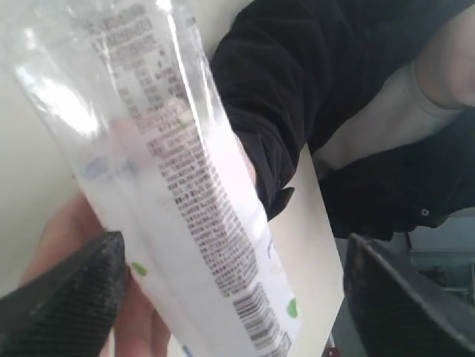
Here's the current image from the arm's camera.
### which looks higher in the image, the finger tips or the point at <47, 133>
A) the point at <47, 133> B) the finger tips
A

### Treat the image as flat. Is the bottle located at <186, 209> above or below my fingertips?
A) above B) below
A

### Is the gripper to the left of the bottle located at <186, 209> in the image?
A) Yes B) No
B

